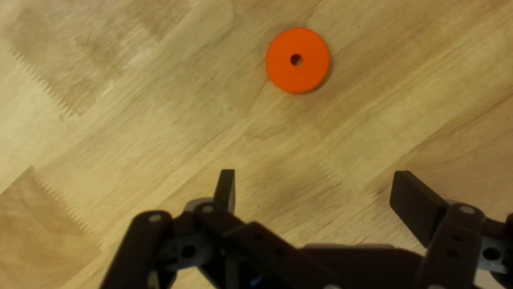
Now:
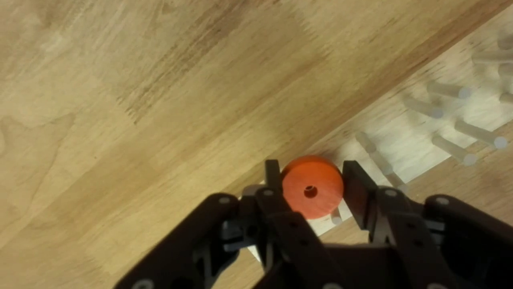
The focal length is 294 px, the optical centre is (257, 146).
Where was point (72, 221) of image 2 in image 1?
[309, 122]
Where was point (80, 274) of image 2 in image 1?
[306, 200]
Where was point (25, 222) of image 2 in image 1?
[239, 131]
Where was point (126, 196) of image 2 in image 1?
[392, 79]
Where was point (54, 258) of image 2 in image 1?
[273, 179]
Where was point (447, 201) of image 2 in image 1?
on the gripper
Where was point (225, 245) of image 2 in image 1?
on the gripper
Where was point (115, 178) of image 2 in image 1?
[381, 54]
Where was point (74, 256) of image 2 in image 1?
[302, 174]
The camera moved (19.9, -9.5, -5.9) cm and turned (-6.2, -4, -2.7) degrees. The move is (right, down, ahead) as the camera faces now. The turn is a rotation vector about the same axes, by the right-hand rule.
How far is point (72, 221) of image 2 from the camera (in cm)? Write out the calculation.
In image 1: (309, 122)
Lens distortion: small
With the camera's turn undone = (309, 122) rotated by (6.2, 4, 2.7) degrees = (333, 92)
Shift in x = 333 - 72 = 261 px
Pixels from centre = 333 - 257 = 76 px
Depth = (focal length · move right - pixels from centre · move ahead) / shift = (294 · 19.9 - 76 · (-5.9)) / 261 = (5850.6 - (-448.4)) / 261 = 6299 / 261 = 24.1 cm
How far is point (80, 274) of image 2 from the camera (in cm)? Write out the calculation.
In image 1: (306, 200)
Lens distortion: small
With the camera's turn undone = (306, 200) rotated by (6.2, 4, 2.7) degrees = (325, 171)
Shift in x = 325 - 80 = 245 px
Pixels from centre = 325 - 257 = 68 px
Depth = (focal length · move right - pixels from centre · move ahead) / shift = (294 · 19.9 - 68 · (-5.9)) / 245 = (5850.6 - (-401.2)) / 245 = 6251.8 / 245 = 25.5 cm
